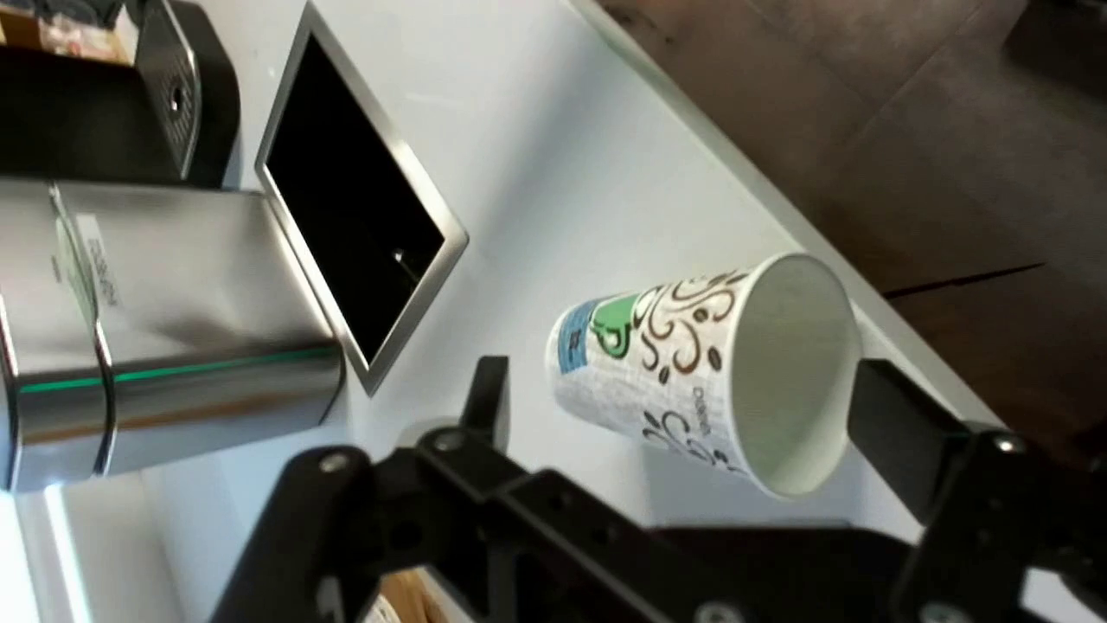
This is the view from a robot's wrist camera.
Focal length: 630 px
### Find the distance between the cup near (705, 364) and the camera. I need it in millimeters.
~207 mm.

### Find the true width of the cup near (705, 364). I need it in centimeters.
~7.0 cm.

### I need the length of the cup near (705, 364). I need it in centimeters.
~11.0 cm.

